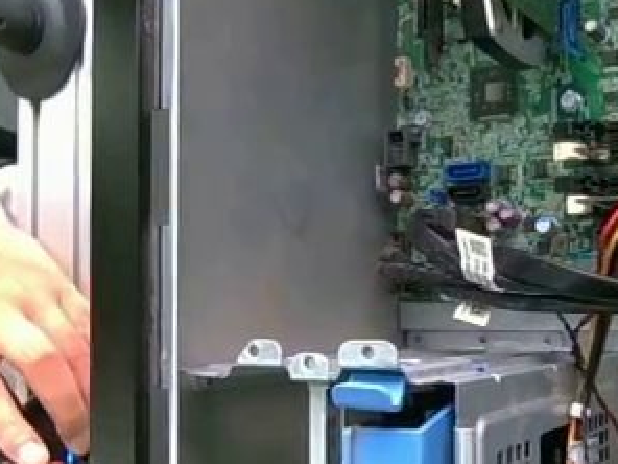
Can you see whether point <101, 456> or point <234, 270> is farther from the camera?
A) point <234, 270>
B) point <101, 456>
A
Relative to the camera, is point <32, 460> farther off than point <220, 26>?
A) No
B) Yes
B
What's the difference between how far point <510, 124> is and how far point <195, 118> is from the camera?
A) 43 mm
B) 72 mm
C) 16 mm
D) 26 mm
B
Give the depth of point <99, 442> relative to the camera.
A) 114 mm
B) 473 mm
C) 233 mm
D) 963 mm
C
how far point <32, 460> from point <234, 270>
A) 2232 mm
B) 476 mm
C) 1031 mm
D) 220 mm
D
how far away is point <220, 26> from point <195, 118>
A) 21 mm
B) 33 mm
B
